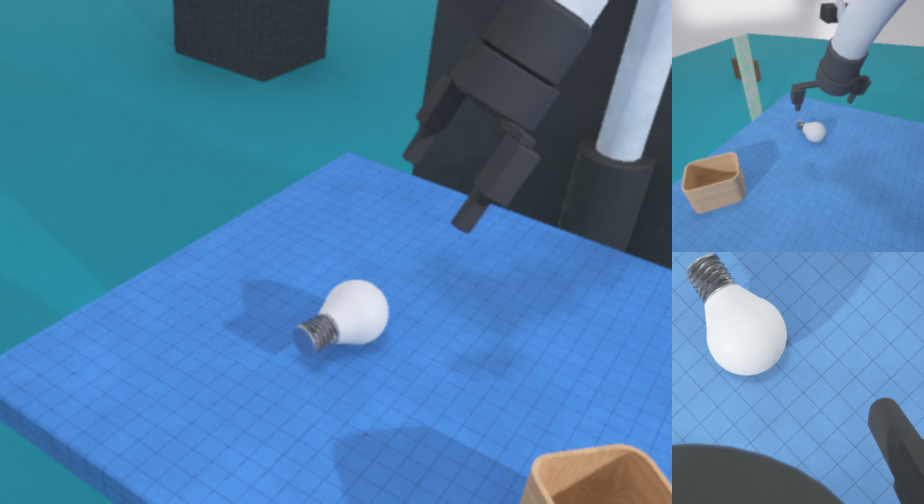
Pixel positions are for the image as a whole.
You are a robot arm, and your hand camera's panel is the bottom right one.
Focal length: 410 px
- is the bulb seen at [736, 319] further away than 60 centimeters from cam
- Nope
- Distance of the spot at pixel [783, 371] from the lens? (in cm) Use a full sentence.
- The spot at pixel [783, 371] has a depth from the camera of 28.5 centimeters.
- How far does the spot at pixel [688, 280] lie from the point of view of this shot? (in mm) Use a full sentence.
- In camera coordinates, the spot at pixel [688, 280] has a depth of 287 millimeters.
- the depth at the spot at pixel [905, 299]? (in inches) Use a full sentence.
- The range from the camera to the spot at pixel [905, 299] is 11.5 inches.
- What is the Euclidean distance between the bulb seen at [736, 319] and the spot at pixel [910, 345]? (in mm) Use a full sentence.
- Measured in 3D, the distance from the bulb seen at [736, 319] to the spot at pixel [910, 345] is 126 millimeters.
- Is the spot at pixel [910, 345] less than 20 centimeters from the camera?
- Nope
